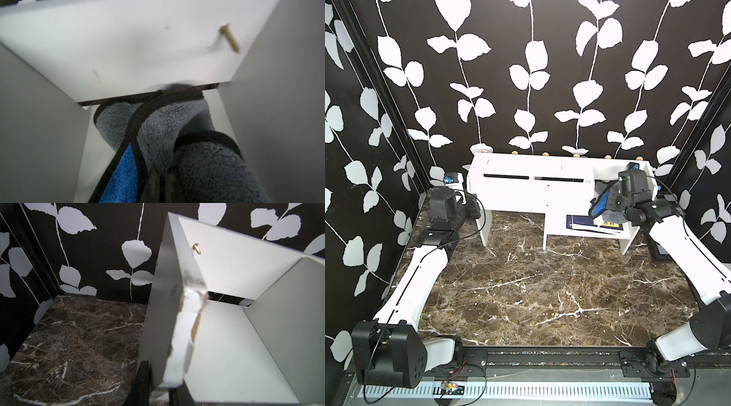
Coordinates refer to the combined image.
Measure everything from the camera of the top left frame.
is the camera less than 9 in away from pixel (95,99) Yes
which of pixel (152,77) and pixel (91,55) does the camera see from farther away Pixel (152,77)
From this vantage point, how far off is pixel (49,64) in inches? 3.3 in
